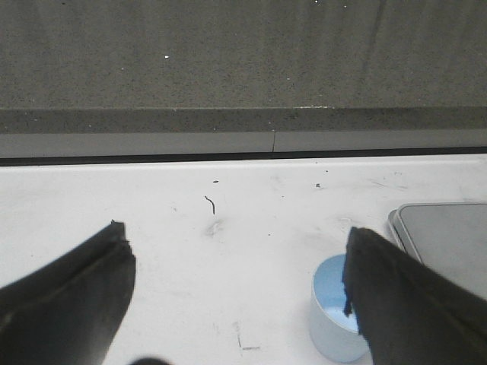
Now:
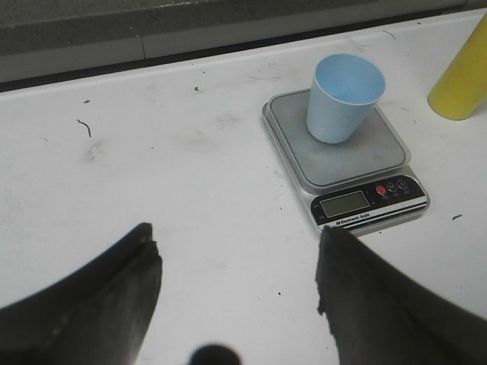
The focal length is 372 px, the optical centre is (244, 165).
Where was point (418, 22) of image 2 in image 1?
out of view
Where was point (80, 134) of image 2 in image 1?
[205, 209]
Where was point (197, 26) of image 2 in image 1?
[329, 128]
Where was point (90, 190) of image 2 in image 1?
[205, 264]
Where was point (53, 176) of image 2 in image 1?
[175, 244]
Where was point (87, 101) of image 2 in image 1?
[216, 181]
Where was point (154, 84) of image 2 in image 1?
[278, 175]
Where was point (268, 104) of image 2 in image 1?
[396, 211]
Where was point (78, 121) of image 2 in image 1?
[206, 197]
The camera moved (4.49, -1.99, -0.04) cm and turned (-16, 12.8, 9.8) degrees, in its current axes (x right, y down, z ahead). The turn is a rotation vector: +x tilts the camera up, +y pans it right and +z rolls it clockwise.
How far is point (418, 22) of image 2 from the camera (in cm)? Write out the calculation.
In image 1: out of view, so can't triangulate
Estimated depth ≈ 66.5 cm
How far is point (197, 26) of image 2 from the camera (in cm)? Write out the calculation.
In image 1: (329, 128)
Lens distortion: small
Without the rotation = (329, 128) rotated by (16, -12.8, -9.8) degrees = (230, 12)
Shift in x = 230 − 197 = 33 px
Pixels from centre = 230 − 244 = -14 px
Depth = (focal length × move right − pixels from centre × move ahead) ÷ shift = (372 × 4.49 − (-14) × (-0.04)) ÷ 33 = (1670.28 − 0.56) ÷ 33 = 1669.72 ÷ 33 = 50.6 cm
